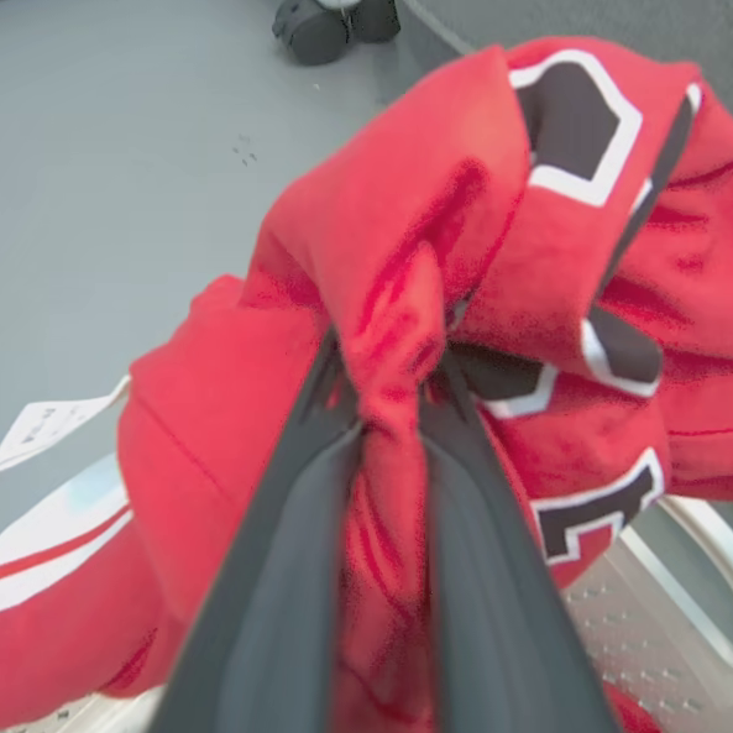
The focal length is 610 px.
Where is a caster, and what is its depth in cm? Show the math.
Location: (308, 26)
Endpoints: (283, 2), (338, 57)
Size in pixels = sqrt((338 - 283)^2 + (57 - 2)^2) = 78 px
Actual size: about 6.3 cm
Depth = focal length * actual size / size in pixels = 610 * 6.3 / 78 = 49.3 cm
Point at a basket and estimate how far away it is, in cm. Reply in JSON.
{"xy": [731, 706], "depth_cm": 21.5}
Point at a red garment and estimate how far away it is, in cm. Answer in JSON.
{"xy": [560, 150], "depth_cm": 8.5}
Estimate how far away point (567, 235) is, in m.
0.079
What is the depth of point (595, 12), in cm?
30.8
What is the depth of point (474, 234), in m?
0.082
